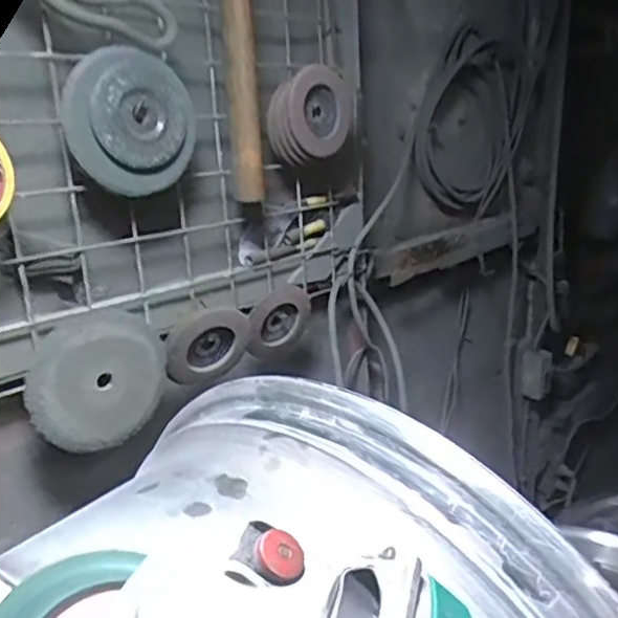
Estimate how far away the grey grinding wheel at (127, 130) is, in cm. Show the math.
Edges: (129, 46), (129, 198)
Real span ≈ 13.6 cm
Span in pixels = 198 − 46 = 152 px
Focal length ≈ 660 px
Distance from the camera = focal length × real span / span in pixels = 660 × 13.6 / 152 = 59.1 cm
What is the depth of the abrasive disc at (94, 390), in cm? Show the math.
Edges: (98, 311), (98, 451)
Real span ≈ 13.2 cm
Span in pixels = 451 − 311 = 140 px
Distance from the camera = focal length × real span / span in pixels = 660 × 13.2 / 140 = 62.2 cm
